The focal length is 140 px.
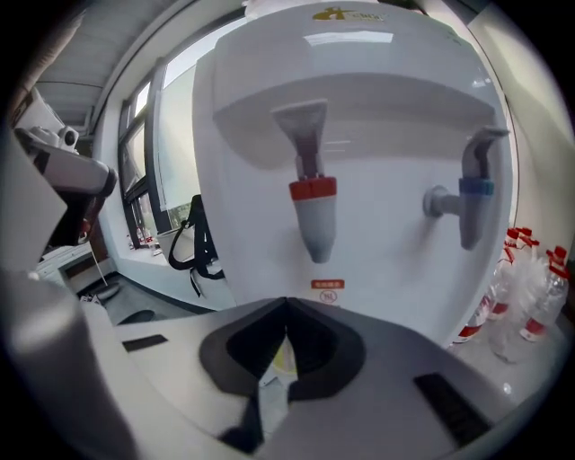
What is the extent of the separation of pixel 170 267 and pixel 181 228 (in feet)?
1.17

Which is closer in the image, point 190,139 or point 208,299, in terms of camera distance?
point 208,299

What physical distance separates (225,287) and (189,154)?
98.3cm

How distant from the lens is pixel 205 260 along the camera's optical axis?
1.666 feet

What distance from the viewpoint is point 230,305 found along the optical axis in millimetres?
632

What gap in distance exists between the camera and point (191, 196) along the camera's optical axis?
91.2cm

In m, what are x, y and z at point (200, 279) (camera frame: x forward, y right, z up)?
(0.624, -0.470, -0.262)

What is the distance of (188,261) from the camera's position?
0.61m

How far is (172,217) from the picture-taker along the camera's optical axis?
40.31 inches

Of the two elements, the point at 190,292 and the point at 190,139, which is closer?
the point at 190,292

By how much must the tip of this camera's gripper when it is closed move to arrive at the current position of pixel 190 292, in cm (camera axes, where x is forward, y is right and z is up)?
(58.3, -60.8, -33.1)

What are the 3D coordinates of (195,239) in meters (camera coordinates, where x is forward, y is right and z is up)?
(0.509, -0.398, -0.037)

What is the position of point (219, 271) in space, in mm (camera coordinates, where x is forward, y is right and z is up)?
(567, -318, -189)

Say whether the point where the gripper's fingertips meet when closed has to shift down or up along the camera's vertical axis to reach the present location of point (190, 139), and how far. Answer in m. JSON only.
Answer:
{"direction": "up", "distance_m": 0.736}

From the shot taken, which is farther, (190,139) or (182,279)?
(190,139)

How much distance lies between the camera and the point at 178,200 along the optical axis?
3.124 feet

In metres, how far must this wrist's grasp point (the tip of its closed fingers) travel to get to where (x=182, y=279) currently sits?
0.89

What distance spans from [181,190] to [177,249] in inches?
21.48

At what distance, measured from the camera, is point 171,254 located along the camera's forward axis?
54.0cm

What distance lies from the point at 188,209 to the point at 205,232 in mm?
672

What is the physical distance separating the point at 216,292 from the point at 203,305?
0.21 m

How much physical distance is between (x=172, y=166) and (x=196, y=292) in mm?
1019

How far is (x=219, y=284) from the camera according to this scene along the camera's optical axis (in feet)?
1.97

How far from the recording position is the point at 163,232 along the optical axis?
99.4 cm
